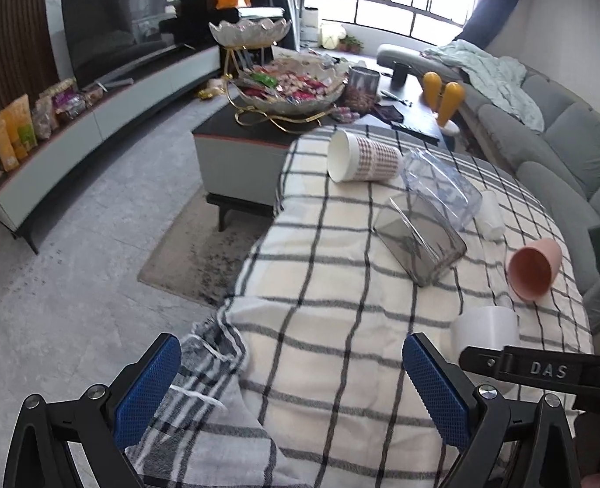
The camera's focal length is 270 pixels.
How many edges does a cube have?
Twelve
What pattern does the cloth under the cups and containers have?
A dark grid on cream
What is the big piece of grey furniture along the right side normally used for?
Sitting and lounging
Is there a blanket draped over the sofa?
Yes, a pale one
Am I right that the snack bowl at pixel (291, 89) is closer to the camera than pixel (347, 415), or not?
no
